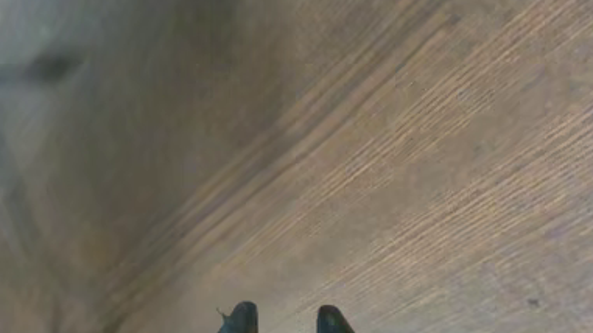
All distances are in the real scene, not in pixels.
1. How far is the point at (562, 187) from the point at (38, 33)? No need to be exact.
40 cm
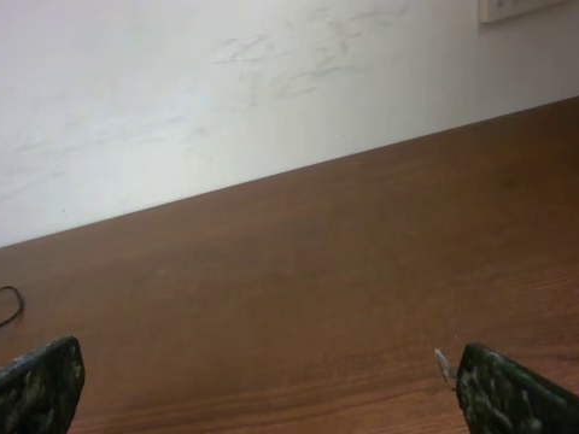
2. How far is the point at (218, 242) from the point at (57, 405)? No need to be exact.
41 cm
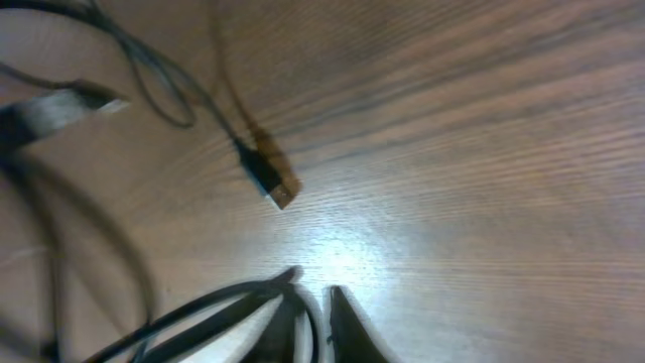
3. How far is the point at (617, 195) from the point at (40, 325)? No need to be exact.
98 cm
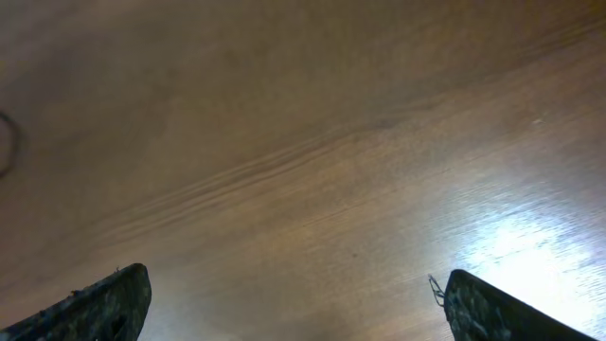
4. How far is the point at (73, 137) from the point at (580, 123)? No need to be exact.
63 cm
